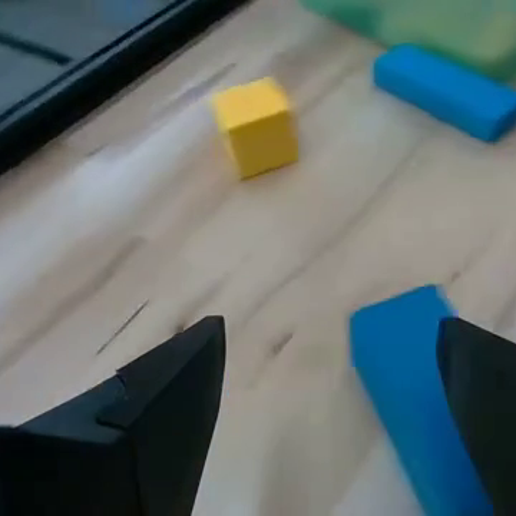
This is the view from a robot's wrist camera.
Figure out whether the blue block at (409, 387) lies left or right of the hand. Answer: right
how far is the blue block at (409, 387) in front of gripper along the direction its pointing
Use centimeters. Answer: 1.0
